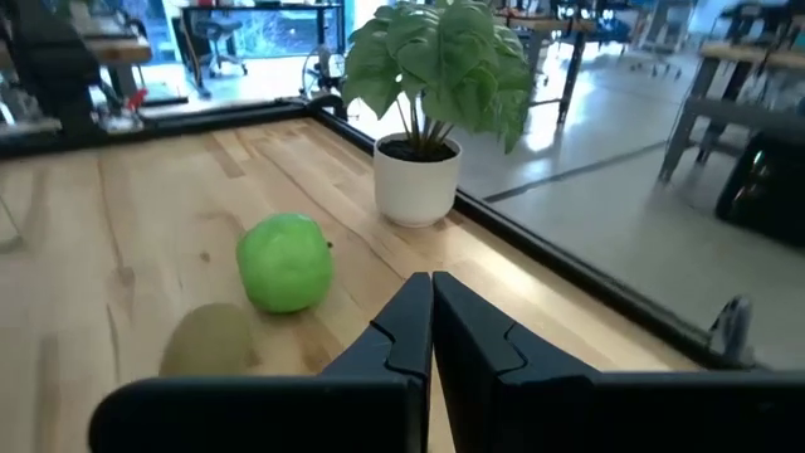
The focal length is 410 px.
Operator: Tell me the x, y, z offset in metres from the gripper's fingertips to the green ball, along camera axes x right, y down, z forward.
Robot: (-0.096, -0.001, 0.193)
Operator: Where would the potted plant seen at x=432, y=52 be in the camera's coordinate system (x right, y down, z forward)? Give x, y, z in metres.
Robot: (0.026, -0.134, 0.319)
